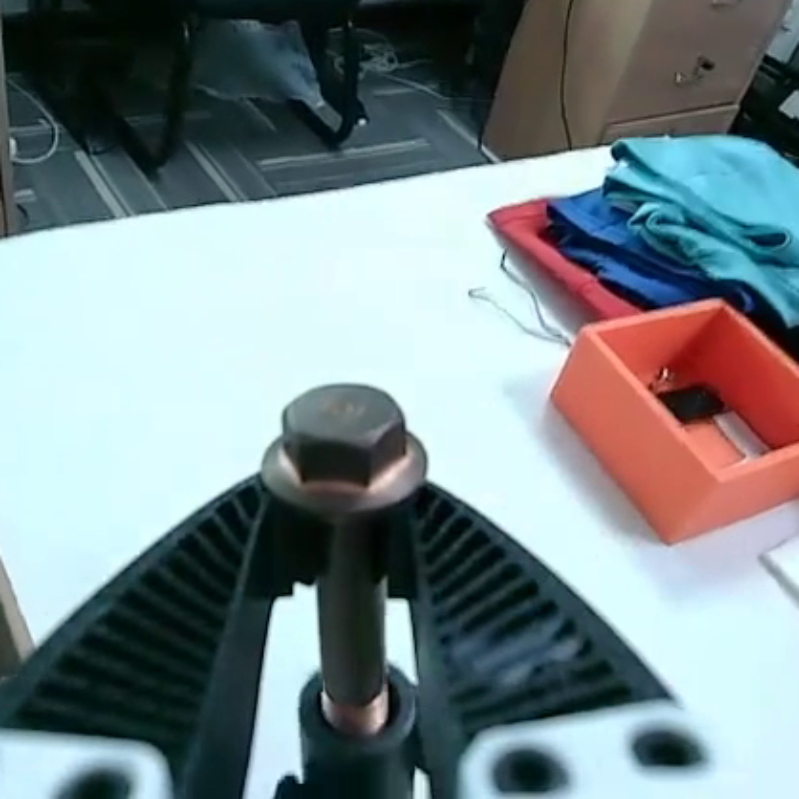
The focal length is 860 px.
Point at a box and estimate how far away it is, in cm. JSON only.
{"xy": [683, 473], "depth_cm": 39.3}
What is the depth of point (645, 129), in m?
2.16
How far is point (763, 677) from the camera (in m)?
0.36
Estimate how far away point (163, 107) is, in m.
2.10
